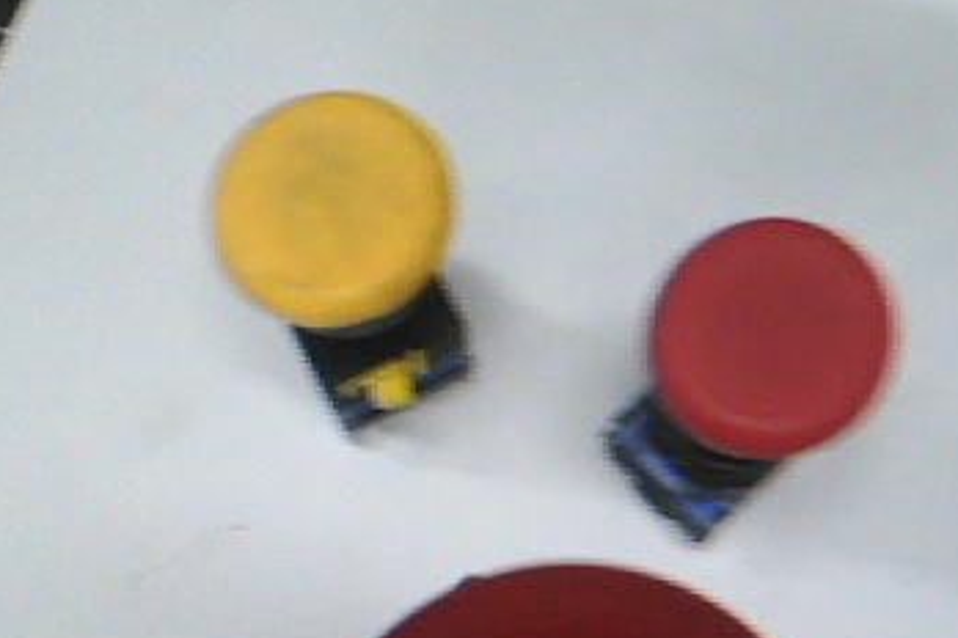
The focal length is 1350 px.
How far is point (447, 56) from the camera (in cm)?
29.5
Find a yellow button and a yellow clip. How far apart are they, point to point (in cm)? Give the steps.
Yellow button: pixel (334, 182), depth ~ 20.8 cm
Yellow clip: pixel (389, 383), depth ~ 24.2 cm
Difference in the image plane ~ 2.9 cm
Depth difference = 24.2 - 20.8 = 3.4 cm
Distance = sqrt(difference in the image plane**2 + depth difference**2) = sqrt(2.9**2 + 3.4**2) = 4.5 cm
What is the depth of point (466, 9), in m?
0.298
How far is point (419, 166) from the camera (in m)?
0.209
